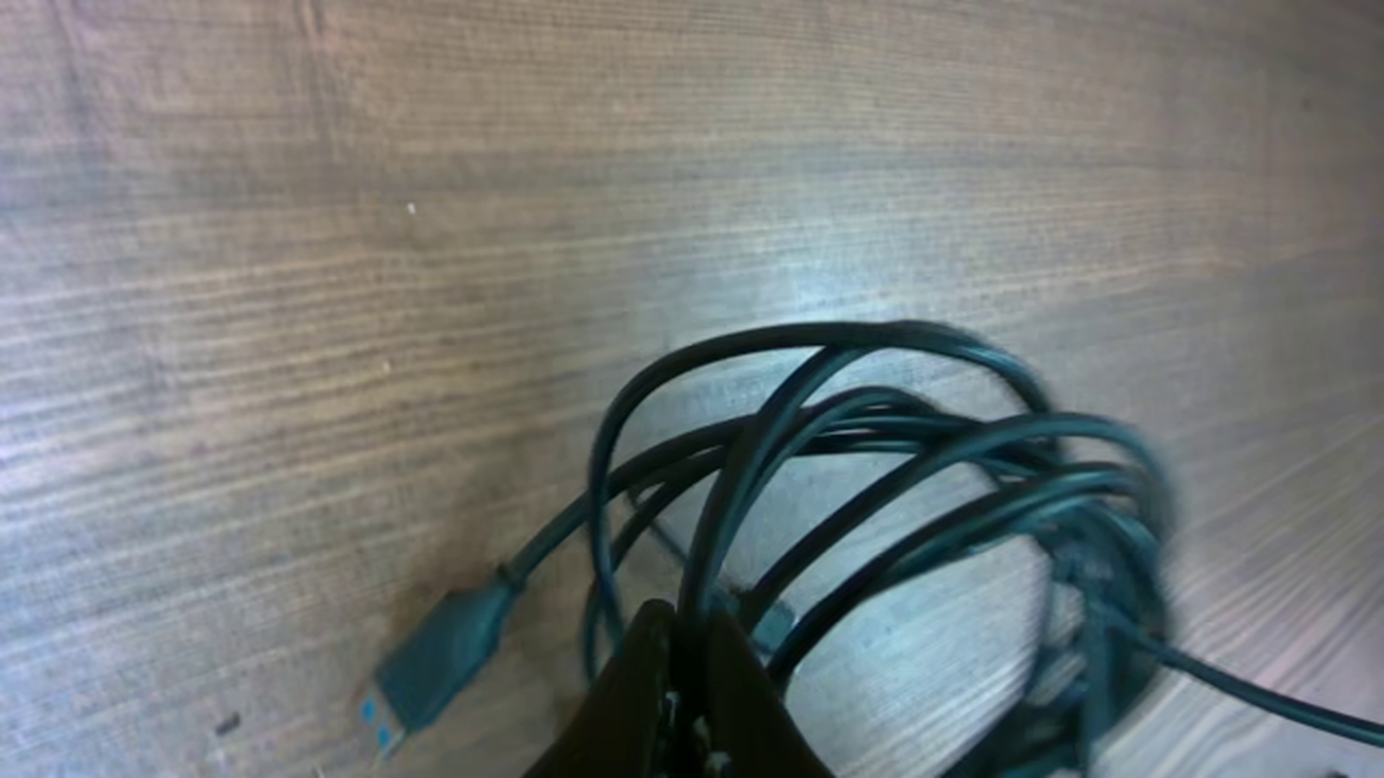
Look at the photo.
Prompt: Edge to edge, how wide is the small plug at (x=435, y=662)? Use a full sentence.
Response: To fit around the small plug at (x=435, y=662), the fingers should spread 1.6 cm.

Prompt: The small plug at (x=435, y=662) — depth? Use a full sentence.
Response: The small plug at (x=435, y=662) sits 14.5 cm from the camera.

